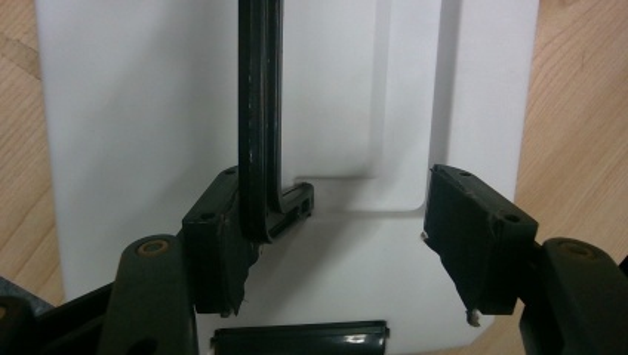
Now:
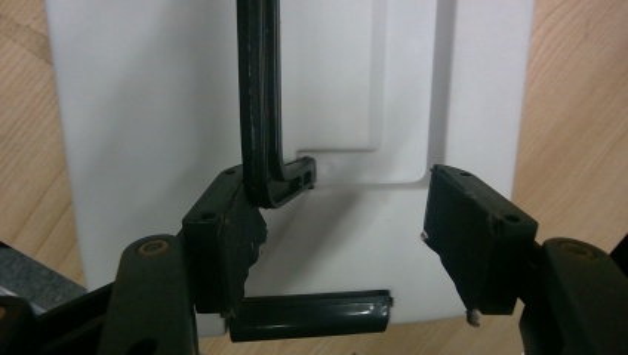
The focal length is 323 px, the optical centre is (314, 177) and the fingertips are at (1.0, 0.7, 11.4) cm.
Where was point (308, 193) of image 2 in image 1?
[305, 221]
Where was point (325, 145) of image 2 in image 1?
[323, 171]
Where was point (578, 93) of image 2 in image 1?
[575, 122]
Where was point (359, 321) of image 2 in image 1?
[353, 350]
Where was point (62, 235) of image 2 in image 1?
[44, 258]
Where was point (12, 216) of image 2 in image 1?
out of view
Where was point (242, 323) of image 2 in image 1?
[226, 348]
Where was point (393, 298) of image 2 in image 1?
[389, 328]
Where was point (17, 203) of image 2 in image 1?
out of view
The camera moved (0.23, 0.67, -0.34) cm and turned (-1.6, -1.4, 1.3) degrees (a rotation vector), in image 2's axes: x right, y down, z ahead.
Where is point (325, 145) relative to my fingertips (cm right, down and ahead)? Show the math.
Same point in image 1: (323, 171)
Lens distortion: small
Corrected for the turn = (323, 171) rotated by (1.6, 1.4, -1.3) degrees = (331, 162)
Disparity in y = 162 - 145 = 17 px
Pixels from centre = 162 - 177 = -15 px
Depth = (focal length * move down - pixels from centre * move ahead) / disparity = (323 * 0.67 - (-15) * (-0.34)) / 17 = (216.41 - 5.1) / 17 = 211.31 / 17 = 12.4 cm
Right of the camera = (x - centre x) * depth / focal length = (325 - 314) * 12.4 / 323 = 0.4 cm
Down from the camera = (y - centre y) * depth / focal length = (145 - 177) * 12.4 / 323 = -1.2 cm
Offset = (right, down, depth) - fingertips = (0.4, -1.2, 12.4) - (1.0, 0.7, 11.4) = (-0.6, -1.9, 1.0) cm
If I closed now, would that point be between the fingertips? no
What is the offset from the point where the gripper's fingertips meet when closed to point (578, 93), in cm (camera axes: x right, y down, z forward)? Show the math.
Same point in image 1: (575, 122)
Lens distortion: small
Corrected for the turn = (575, 122) rotated by (1.6, 1.4, -1.3) degrees = (588, 105)
Disparity in y = 105 - 93 = 12 px
Pixels from centre = 105 - 177 = -72 px
Depth = (focal length * move down - pixels from centre * move ahead) / disparity = (323 * 0.67 - (-72) * (-0.34)) / 12 = (216.41 - 24.48) / 12 = 191.93 / 12 = 16.0 cm
Right of the camera: about 13.3 cm
Down from the camera: about -4.2 cm
Offset = (right, down, depth) - fingertips = (13.3, -4.2, 16.0) - (1.0, 0.7, 11.4) = (12.3, -4.9, 4.6) cm
If I closed now, would that point be between the fingertips? no
